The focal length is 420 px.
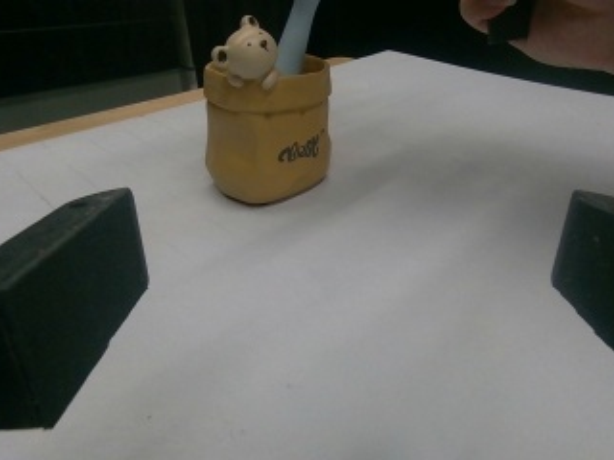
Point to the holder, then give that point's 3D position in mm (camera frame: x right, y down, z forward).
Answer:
[267, 131], at (-22, -57, 241)

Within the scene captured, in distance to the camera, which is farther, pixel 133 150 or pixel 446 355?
pixel 133 150

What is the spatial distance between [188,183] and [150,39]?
1.606m

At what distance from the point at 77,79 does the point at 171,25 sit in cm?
41.1

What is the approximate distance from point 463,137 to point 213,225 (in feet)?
0.775

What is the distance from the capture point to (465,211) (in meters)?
0.261

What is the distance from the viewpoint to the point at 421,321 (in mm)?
186

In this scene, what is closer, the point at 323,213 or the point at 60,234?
the point at 60,234

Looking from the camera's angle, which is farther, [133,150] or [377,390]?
[133,150]

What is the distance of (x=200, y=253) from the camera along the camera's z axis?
22.8cm

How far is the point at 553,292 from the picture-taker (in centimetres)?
19.9

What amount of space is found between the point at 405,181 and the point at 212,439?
0.698 feet

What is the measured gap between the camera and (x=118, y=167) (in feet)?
1.030

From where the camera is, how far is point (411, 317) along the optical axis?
18.7 centimetres

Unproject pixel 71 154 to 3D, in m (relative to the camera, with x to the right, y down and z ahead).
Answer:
(-0.182, -0.059, 0.333)

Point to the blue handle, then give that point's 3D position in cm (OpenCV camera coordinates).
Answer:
[298, 33], at (-0.5, -11.8, 25.0)

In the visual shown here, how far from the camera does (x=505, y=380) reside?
0.159 metres

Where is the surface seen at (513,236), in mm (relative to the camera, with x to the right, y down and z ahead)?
(122, 4, 239)

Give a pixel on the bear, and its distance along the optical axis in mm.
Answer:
(242,52), 211 mm

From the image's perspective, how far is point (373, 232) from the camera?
0.242m
